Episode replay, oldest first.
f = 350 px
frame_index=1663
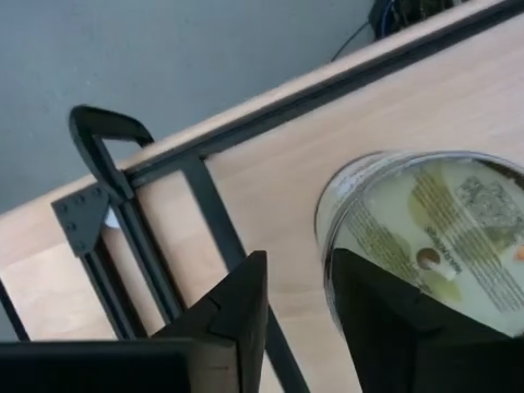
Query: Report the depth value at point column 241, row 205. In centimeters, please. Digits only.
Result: 18.7
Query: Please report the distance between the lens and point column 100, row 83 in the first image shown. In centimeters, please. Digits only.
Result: 96.1
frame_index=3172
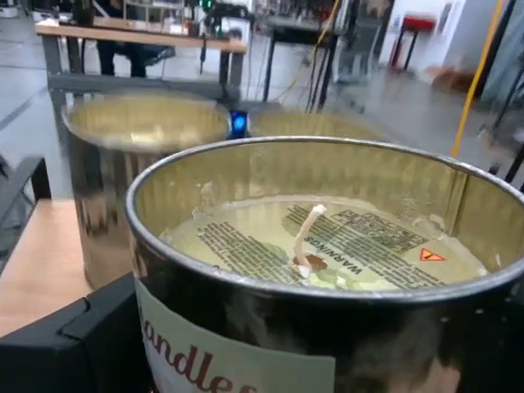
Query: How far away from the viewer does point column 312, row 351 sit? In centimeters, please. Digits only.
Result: 5.2
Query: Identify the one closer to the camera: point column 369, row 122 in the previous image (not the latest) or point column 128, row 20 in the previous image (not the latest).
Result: point column 369, row 122 in the previous image (not the latest)
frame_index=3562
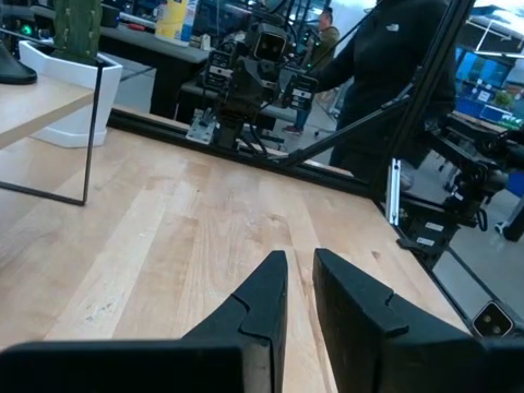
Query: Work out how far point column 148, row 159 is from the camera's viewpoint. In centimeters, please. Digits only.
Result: 64.0
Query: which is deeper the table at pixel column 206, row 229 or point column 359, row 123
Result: point column 359, row 123
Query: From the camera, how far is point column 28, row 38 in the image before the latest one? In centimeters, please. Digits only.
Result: 491.0
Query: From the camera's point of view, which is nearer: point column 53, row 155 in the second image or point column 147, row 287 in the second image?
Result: point column 147, row 287 in the second image
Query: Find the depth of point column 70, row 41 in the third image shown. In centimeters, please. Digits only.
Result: 54.0
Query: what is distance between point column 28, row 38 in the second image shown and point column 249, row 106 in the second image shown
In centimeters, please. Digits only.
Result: 436.4
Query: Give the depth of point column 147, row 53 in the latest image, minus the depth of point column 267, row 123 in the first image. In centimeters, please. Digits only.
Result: 84.4
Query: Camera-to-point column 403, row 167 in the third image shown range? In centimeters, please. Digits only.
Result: 85.5
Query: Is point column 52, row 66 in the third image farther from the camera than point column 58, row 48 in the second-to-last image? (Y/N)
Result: N
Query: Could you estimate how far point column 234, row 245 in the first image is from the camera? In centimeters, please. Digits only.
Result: 20.2
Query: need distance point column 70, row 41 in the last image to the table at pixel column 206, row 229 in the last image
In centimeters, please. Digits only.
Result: 36.2
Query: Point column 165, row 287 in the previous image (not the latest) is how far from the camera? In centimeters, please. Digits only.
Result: 6.0
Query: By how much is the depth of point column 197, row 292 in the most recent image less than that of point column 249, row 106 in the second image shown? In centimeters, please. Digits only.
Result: 199.7
